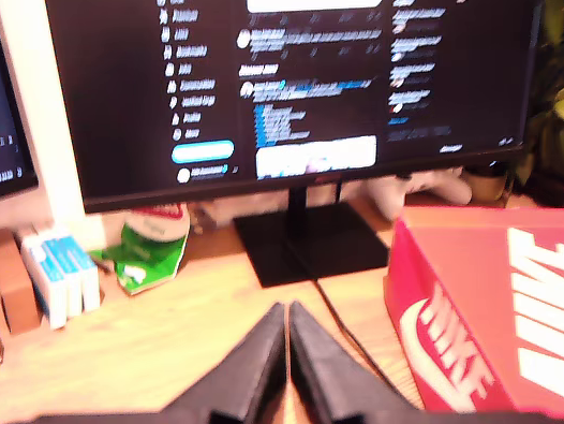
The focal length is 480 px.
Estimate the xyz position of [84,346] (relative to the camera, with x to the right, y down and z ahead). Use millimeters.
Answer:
(-201, 137, 491)

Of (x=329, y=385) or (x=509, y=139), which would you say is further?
(x=509, y=139)

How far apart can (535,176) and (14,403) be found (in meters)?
0.759

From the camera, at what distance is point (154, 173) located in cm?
51.5

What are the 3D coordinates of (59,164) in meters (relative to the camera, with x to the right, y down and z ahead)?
(-0.268, -0.057, 0.583)

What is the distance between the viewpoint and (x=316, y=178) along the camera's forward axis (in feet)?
1.881

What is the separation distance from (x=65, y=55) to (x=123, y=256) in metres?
0.259

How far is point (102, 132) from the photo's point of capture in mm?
485

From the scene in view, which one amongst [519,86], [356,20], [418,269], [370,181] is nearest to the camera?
[418,269]

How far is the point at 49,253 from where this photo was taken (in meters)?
0.549

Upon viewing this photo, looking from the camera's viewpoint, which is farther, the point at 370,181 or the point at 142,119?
the point at 370,181

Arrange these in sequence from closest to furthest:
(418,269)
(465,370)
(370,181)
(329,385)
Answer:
(329,385) → (465,370) → (418,269) → (370,181)

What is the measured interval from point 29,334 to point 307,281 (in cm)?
31.0

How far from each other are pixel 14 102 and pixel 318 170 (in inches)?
13.18

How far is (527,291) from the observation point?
387 millimetres

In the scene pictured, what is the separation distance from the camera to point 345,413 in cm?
7.4

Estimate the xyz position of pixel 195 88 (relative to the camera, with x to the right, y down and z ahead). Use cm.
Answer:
(-8.8, -12.7, 49.7)

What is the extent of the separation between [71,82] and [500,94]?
491 mm

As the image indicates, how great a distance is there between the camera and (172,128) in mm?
504

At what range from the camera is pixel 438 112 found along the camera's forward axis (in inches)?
23.20

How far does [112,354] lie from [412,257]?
0.309 metres

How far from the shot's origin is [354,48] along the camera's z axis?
0.532 meters

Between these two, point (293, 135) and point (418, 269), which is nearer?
point (418, 269)
